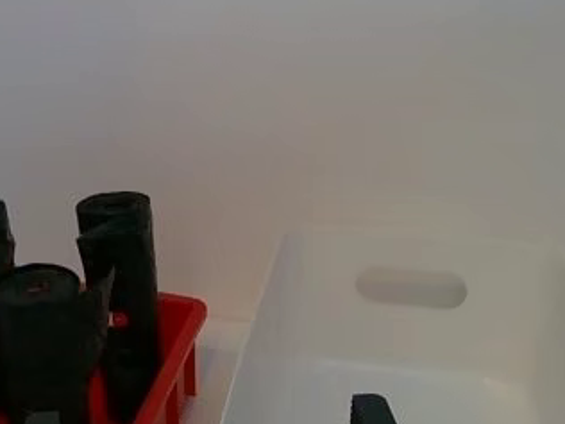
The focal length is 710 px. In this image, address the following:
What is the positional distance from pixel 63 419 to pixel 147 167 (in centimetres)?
28.0

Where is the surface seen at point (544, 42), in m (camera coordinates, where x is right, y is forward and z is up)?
(0.175, 0.501, 0.115)

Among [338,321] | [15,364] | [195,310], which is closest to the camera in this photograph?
[15,364]

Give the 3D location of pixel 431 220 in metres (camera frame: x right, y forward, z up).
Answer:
(0.113, 0.562, -0.007)

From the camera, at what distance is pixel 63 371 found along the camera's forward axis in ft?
1.09

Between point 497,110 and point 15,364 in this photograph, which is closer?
point 15,364

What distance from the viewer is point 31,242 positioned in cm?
63.0

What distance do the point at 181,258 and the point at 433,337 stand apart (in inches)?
8.56

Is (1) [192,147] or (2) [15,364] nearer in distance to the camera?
(2) [15,364]

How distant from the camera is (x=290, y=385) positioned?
0.53m

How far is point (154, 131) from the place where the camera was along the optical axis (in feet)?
1.86

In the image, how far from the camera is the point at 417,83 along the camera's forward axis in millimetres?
523

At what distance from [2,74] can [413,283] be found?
373 mm

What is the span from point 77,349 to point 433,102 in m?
0.32

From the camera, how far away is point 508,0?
494 mm

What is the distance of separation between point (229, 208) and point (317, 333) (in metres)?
0.12

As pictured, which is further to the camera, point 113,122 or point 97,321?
point 113,122

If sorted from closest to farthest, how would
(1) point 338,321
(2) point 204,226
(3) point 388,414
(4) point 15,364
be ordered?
(3) point 388,414, (4) point 15,364, (1) point 338,321, (2) point 204,226

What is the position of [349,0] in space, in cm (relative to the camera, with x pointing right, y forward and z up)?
(4.6, 50.8, 15.0)

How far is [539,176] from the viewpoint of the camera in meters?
0.54

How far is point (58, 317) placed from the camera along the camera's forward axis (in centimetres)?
32.0

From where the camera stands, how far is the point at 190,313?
50.2 centimetres
